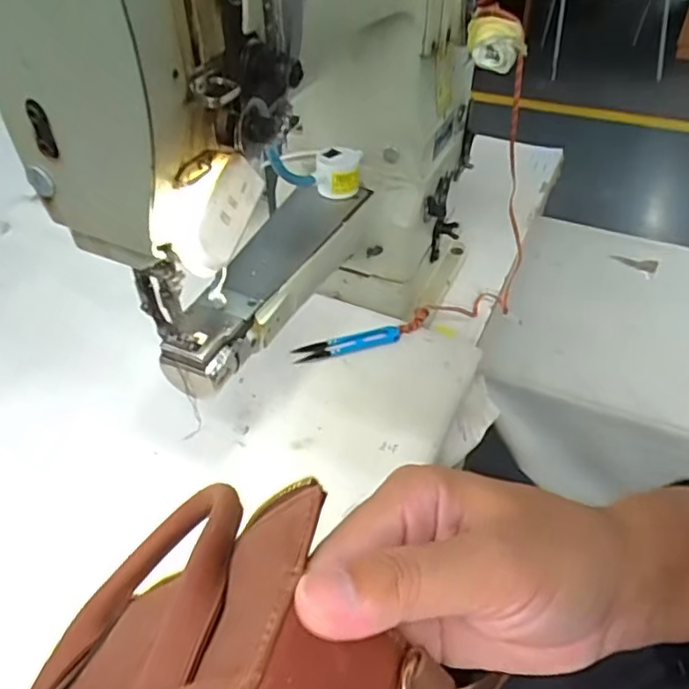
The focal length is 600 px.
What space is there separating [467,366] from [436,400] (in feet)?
0.155

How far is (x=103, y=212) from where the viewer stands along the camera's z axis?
29.4cm

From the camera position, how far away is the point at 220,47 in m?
0.266

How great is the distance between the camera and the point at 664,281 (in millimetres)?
1038

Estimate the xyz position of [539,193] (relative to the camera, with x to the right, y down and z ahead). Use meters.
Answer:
(0.266, -0.206, 0.826)

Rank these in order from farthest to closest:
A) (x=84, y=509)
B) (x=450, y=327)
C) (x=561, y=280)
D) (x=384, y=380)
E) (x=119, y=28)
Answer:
(x=561, y=280)
(x=450, y=327)
(x=384, y=380)
(x=84, y=509)
(x=119, y=28)

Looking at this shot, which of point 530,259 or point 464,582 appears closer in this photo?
point 464,582

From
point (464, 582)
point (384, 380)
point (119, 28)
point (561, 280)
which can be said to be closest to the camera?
point (464, 582)

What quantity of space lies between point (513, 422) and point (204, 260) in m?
0.716

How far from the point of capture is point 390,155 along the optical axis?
20.91 inches

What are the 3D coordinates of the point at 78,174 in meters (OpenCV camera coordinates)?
(-0.125, -0.080, 0.284)

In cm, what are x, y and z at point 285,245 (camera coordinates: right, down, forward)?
(-4.6, -7.6, 46.5)

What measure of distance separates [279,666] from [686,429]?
775 mm

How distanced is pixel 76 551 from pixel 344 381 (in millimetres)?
256

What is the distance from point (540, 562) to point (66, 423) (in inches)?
17.25

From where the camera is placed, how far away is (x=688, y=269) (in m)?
1.033

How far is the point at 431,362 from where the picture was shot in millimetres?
557

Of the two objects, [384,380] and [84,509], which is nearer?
[84,509]

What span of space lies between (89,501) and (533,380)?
60.6 cm

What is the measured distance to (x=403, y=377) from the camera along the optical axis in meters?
0.551

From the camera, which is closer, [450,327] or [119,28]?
[119,28]

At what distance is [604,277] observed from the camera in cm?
105.1

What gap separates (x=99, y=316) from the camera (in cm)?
54.0
